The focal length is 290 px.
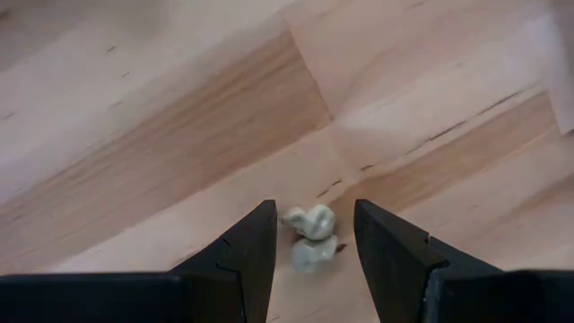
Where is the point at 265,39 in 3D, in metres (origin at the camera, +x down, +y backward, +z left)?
(-0.043, -0.103, 0.010)

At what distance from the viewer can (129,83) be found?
4.18 inches

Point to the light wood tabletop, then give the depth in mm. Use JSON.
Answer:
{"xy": [161, 117], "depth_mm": 109}

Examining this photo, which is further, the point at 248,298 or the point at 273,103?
the point at 273,103

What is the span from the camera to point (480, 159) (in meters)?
0.112

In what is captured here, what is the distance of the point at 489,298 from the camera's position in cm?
4.3

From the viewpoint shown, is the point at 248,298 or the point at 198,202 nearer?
the point at 248,298

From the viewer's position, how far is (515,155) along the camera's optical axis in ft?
0.367

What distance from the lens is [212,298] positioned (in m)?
0.044

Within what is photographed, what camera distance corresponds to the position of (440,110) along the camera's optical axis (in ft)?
0.356

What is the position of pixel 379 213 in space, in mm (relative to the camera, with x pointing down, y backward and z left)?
(16, -90, -27)

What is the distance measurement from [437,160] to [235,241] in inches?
3.29

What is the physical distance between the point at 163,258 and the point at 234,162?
0.052 metres

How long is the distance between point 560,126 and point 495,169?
28mm

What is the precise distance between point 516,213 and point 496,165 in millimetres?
23

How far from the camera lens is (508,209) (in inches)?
4.58

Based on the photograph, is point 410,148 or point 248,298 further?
point 410,148

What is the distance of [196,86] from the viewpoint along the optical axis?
106mm
